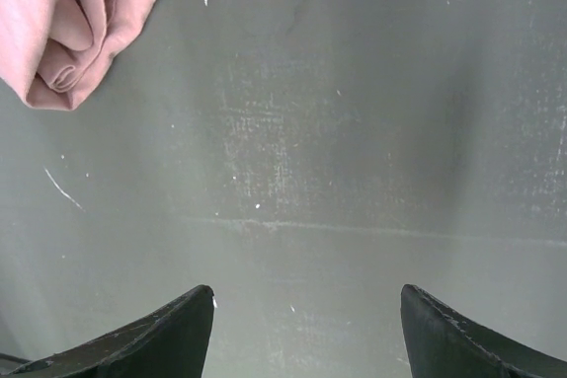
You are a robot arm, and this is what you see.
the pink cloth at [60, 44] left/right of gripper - left
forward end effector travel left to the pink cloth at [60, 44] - 12.2 cm
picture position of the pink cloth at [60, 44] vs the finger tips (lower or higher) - higher
